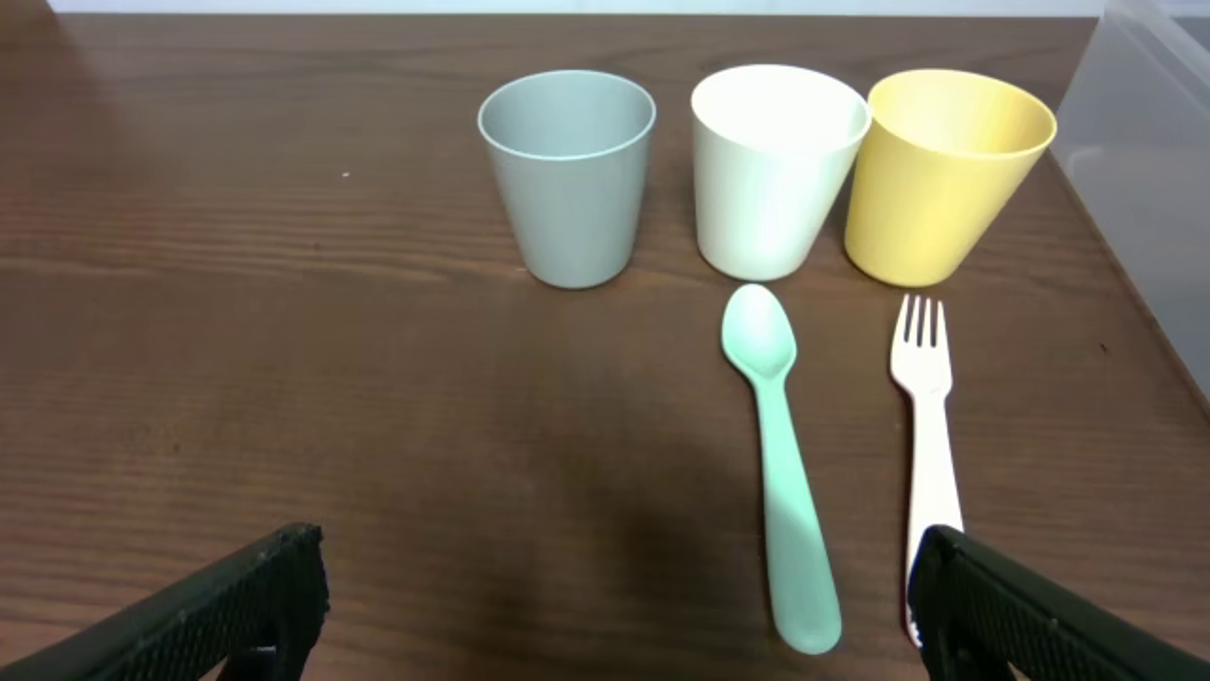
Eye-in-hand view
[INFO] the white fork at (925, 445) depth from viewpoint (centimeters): 24
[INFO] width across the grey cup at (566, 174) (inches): 3
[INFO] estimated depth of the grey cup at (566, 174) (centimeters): 25
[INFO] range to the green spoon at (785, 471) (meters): 0.23
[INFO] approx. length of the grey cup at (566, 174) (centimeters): 10
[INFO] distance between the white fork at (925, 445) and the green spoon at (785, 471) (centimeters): 6
